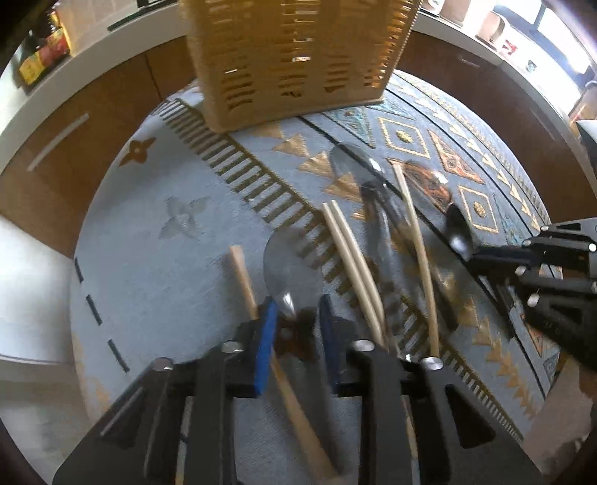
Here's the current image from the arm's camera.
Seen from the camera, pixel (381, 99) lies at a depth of 19.4 cm.
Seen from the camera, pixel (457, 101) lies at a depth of 23.3 cm.
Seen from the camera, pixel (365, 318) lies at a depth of 12.6 cm.
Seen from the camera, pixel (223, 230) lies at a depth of 14.0 cm.
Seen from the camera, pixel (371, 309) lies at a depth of 12.5 cm.
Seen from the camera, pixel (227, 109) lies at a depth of 14.8 cm.
